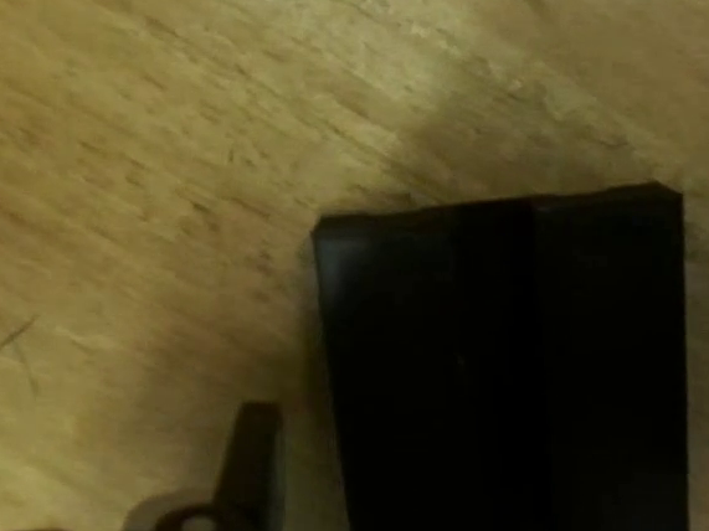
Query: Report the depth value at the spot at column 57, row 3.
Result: ~0.166 m
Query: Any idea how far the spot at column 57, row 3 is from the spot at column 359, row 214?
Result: ~0.066 m
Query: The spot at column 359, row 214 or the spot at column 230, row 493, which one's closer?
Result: The spot at column 230, row 493
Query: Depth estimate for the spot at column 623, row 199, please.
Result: ~0.157 m
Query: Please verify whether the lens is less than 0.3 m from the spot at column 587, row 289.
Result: Yes
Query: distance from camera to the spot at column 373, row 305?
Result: ~0.160 m
